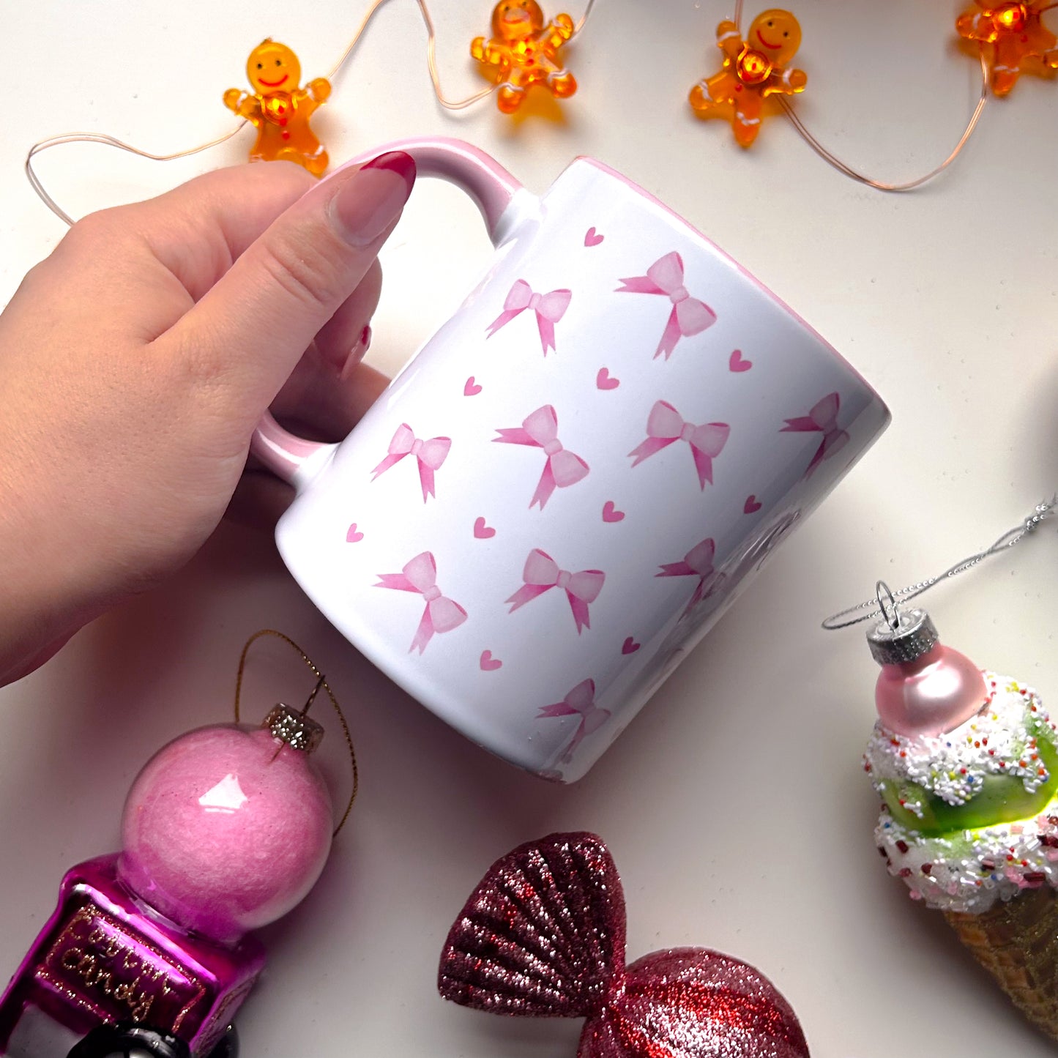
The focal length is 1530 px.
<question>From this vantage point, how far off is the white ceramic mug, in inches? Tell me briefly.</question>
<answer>About 10.9 inches.</answer>
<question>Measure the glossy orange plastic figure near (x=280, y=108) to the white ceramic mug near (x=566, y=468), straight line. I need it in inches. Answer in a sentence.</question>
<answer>They're about 5.2 inches apart.</answer>
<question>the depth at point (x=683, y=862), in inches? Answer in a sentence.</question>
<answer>I'd say 13.9 inches.</answer>
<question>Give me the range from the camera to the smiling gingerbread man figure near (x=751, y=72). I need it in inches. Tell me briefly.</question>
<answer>Around 14.2 inches.</answer>
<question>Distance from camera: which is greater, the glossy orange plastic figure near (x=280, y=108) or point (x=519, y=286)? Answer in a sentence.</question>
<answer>I think the glossy orange plastic figure near (x=280, y=108).</answer>
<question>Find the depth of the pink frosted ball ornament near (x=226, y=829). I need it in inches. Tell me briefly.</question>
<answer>12.4 inches.</answer>
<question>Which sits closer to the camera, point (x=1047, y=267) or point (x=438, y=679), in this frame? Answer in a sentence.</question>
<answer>Point (x=438, y=679) sits closer.</answer>
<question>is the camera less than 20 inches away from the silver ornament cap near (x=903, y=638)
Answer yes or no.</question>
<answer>Yes.</answer>
